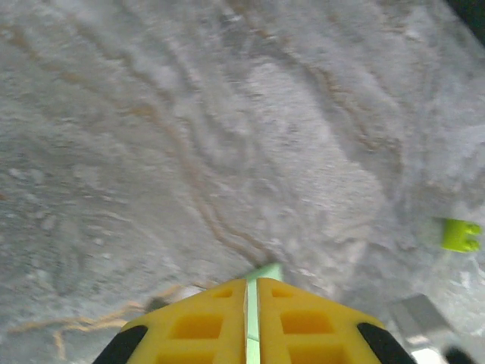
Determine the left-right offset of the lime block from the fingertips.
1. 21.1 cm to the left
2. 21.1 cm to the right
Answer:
2
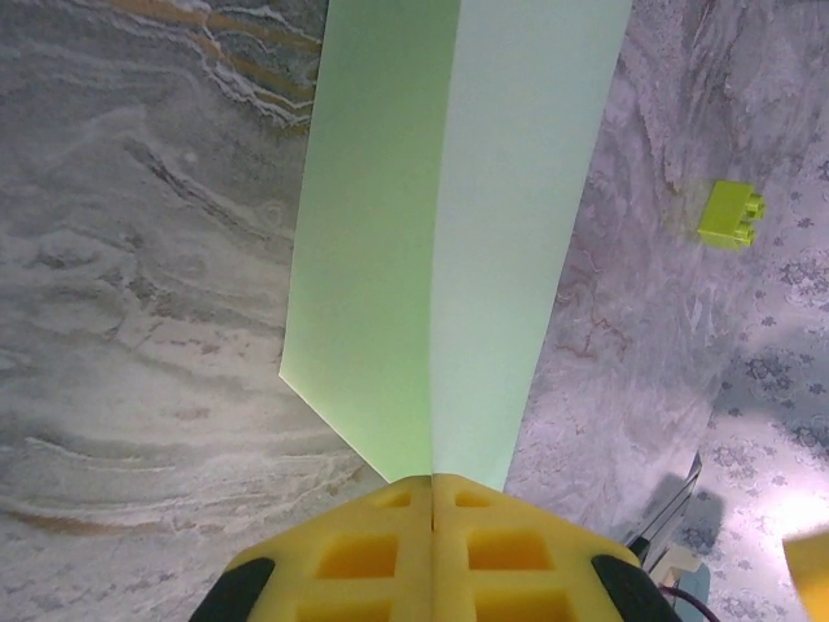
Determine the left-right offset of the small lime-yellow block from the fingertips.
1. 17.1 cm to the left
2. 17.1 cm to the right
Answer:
2
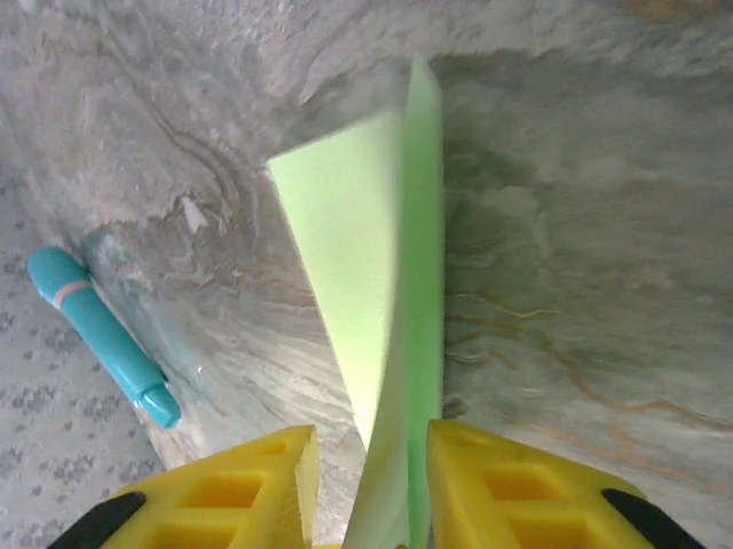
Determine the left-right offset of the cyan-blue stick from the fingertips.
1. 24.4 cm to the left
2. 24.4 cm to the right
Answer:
1
